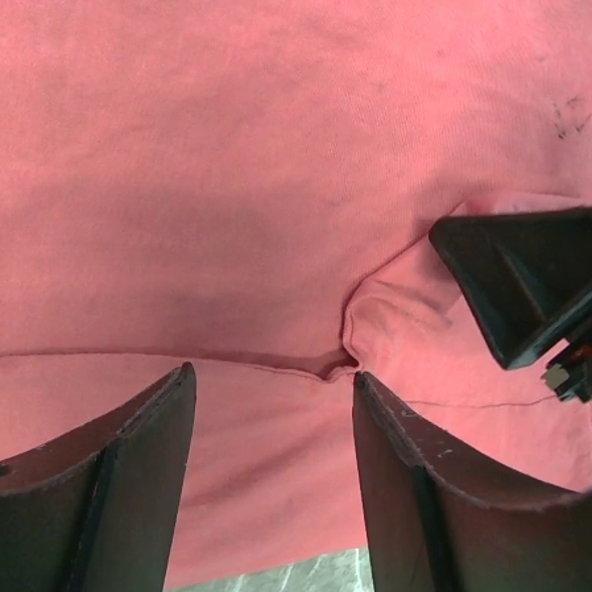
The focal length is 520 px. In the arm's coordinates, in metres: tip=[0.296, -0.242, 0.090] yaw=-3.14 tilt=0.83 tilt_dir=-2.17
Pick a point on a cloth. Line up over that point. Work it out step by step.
Cloth: at (127, 187)
Spot straight below the gripper: (181, 326)
Gap right in the image ≈ -0.019 m
Gap up in the image ≈ 0.055 m
Image right, in the arm's axes = (cos(yaw), sin(yaw)) = (cos(-3.14), sin(-3.14)) = (-1.000, -0.002)
Image up, in the arm's axes = (-sin(yaw), cos(yaw)) = (0.002, -1.000)
Move = gap right · image right + gap up · image up = -0.019 · (-1.000, -0.002) + 0.055 · (0.002, -1.000) = (0.019, -0.055) m
New position = tip + move = (0.296, -0.242) + (0.019, -0.055) = (0.315, -0.297) m
Distance to move = √(0.019² + (-0.055)²) = 0.058 m
Lined up before moving (within 0.02 m)? 0.058 ≥ 0.02, so no
